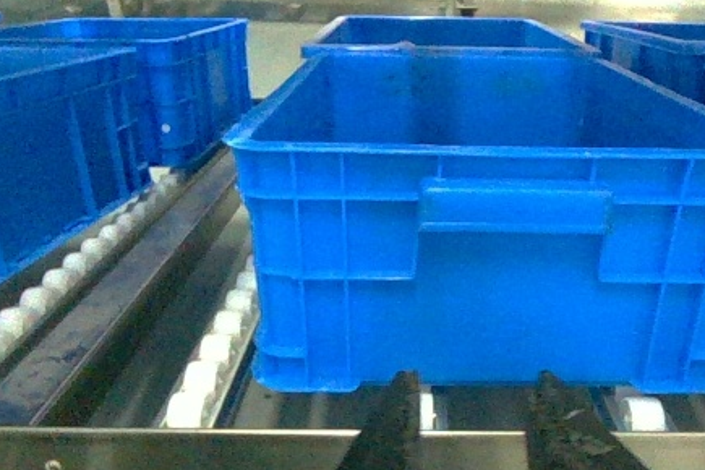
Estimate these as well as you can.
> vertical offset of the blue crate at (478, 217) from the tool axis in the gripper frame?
down by 85 millimetres
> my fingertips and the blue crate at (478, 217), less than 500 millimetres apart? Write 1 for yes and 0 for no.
1
